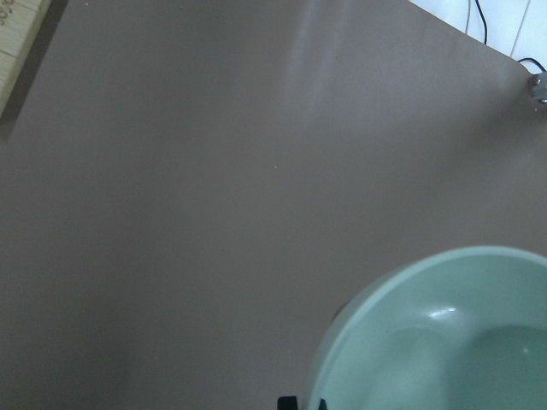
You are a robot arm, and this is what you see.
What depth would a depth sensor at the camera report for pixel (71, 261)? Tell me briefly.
Around 37.3 cm.

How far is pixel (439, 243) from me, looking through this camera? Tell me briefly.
It's roughly 48.3 cm from the lens.

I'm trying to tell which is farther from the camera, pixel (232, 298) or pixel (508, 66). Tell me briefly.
Pixel (508, 66) is further.

